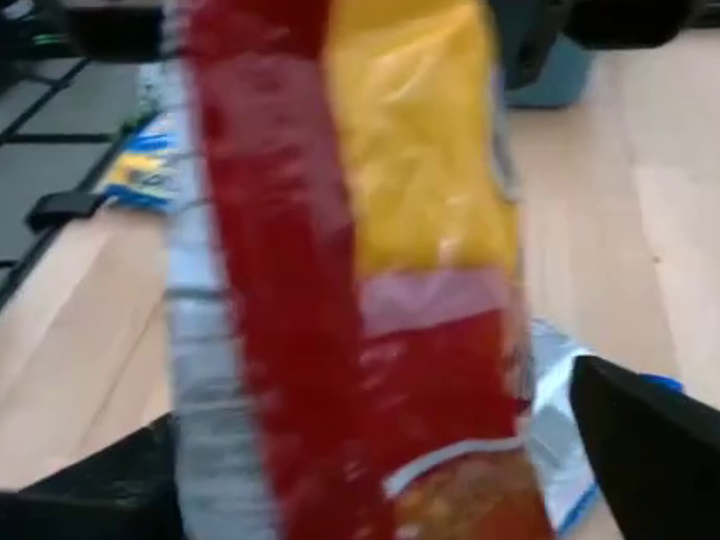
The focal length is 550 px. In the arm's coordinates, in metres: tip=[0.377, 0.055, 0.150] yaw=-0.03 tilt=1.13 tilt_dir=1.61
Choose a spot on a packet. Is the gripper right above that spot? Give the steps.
Packet: pixel (356, 476)
Where the gripper would land: (424, 378)
Gap right in the picture: about -0.007 m
Gap up in the picture: about -0.035 m
Picture right, in the arm's axes = (cos(yaw), sin(yaw)) = (cos(-0.03), sin(-0.03)) = (1.000, -0.030)
Picture up, in the arm's axes = (-sin(yaw), cos(yaw)) = (0.030, 1.000)
Move = gap right * picture right + gap up * picture up = -0.007 * (1.000, -0.030) + (-0.035) * (0.030, 1.000) = (-0.008, -0.035) m
Goal = tip + move = (0.377, 0.055) + (-0.008, -0.035) = (0.369, 0.020) m
Distance to move = sqrt((-0.008)^2 + (-0.035)^2) = 0.036 m
Lined up (within 0.02 m)? 0.036 >= 0.02, so no
